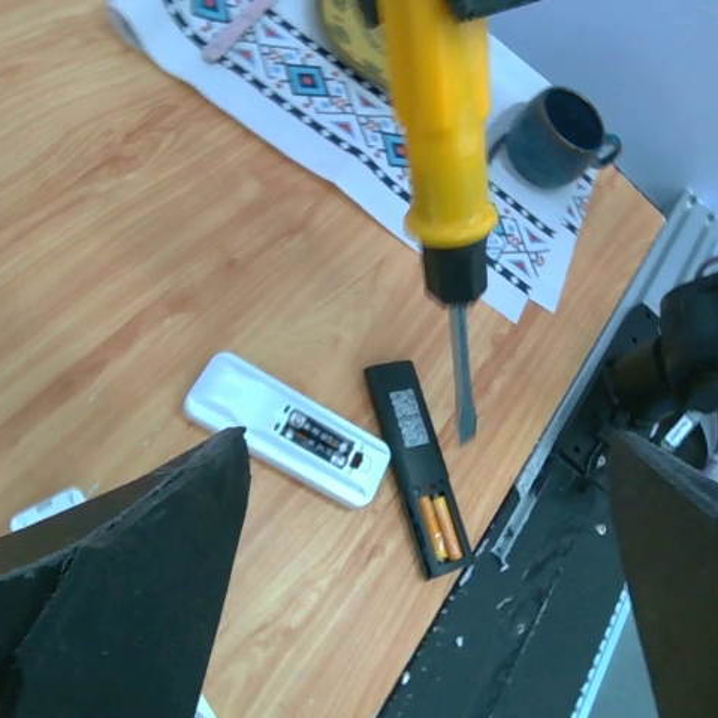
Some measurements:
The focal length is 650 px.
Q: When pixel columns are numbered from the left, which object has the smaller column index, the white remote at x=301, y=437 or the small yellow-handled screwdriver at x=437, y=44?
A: The white remote
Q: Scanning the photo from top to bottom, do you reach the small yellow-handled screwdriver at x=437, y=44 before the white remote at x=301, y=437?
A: Yes
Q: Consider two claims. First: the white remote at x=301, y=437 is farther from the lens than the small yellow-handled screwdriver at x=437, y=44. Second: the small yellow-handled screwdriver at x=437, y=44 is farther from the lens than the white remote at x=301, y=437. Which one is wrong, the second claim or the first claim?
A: The second claim
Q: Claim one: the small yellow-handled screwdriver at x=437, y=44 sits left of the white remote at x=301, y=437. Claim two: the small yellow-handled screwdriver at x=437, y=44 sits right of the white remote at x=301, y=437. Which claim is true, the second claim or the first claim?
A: The second claim
